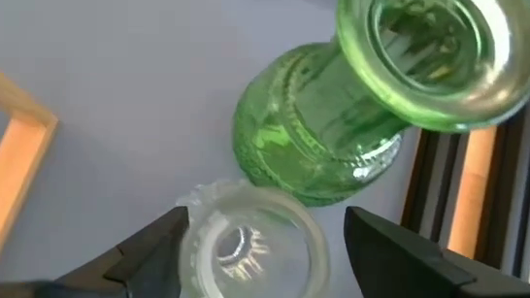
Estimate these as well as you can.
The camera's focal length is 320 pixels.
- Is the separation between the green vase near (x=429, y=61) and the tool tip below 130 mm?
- Yes
